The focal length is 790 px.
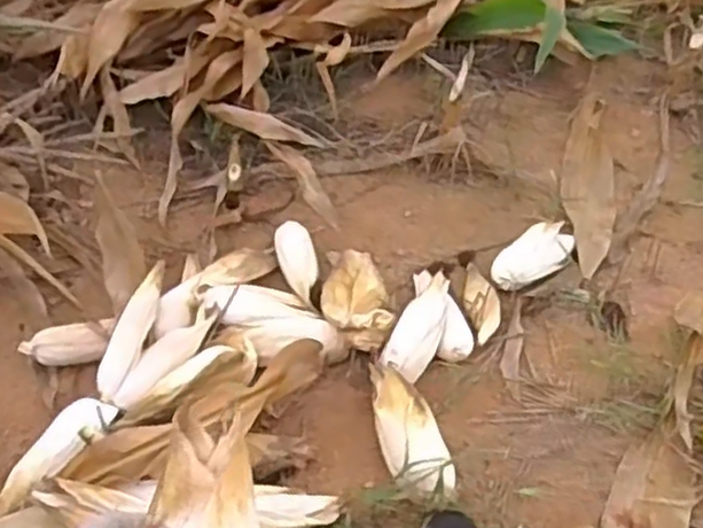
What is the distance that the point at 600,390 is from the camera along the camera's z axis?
1.161 m

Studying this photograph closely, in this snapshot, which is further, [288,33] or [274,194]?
[288,33]

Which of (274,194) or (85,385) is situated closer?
(85,385)

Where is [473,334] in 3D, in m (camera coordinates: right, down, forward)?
(0.187, 0.109, 1.215)

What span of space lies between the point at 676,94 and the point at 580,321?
676 mm

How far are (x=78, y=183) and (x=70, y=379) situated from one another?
0.380 metres

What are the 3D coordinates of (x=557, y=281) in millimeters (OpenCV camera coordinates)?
(337, 29, 1289)

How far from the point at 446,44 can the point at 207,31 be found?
0.514m

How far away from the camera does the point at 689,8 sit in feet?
5.607

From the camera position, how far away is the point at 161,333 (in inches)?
46.14

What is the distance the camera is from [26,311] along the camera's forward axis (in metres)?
1.223

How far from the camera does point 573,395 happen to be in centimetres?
115.8

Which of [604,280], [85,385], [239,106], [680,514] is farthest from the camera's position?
[239,106]

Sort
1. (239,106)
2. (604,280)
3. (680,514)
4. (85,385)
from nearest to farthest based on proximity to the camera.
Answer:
1. (680,514)
2. (85,385)
3. (604,280)
4. (239,106)

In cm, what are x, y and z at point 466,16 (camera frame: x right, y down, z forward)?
(24.7, -53.2, 169.9)

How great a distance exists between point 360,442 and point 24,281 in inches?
22.69

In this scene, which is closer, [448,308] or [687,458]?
[687,458]

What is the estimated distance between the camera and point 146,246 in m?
1.338

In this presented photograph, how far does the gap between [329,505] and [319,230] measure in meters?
0.546

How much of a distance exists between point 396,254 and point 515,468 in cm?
46.4

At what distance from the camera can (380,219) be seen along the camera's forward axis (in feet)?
4.748

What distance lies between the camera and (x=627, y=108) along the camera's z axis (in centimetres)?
169.3

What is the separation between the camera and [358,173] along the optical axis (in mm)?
1499
